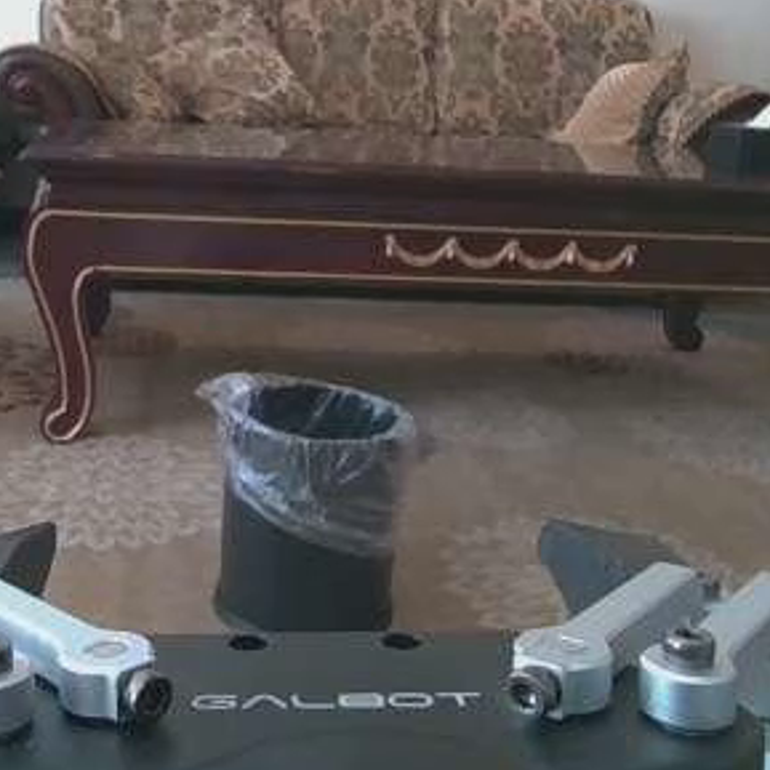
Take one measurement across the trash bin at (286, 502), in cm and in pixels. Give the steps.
Real span ~ 20.7 cm
Edge pixels: (222, 502), (398, 502)
Span in pixels = 398 - 222 = 176 px
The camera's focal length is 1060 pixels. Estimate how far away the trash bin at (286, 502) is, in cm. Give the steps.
Depth = focal length * real span / span in pixels = 1060 * 20.7 / 176 = 124.7 cm
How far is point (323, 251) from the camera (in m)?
1.811
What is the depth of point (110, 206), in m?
1.750
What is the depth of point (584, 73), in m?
3.530
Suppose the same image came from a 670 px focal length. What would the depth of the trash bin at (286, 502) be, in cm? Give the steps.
Depth = focal length * real span / span in pixels = 670 * 20.7 / 176 = 78.8 cm
